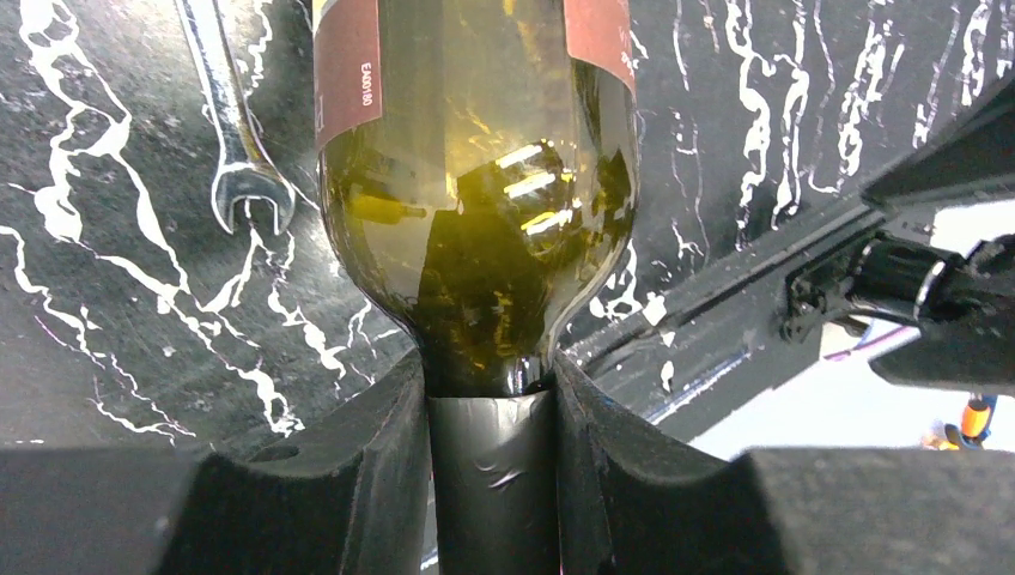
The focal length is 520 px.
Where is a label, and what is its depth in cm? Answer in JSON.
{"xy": [350, 36], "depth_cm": 9.6}
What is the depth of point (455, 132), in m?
0.090
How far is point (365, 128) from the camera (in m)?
0.094
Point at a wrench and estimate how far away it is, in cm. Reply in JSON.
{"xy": [248, 179], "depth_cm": 21.7}
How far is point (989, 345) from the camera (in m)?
0.208
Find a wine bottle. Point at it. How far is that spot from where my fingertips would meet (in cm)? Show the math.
Where the fingertips would meet: pixel (489, 354), depth ≈ 14.9 cm
Wine bottle: pixel (474, 92), depth ≈ 9.0 cm
Forward = object depth - fingertip depth = 9.0 - 14.9 = -5.9 cm
Right of the fingertips ≈ -0.2 cm
Down from the fingertips ≈ -5.2 cm
Straight-line distance = √(forward² + right² + down²) = √((-5.9)² + (-0.2)² + (-5.2)²) = 7.9 cm
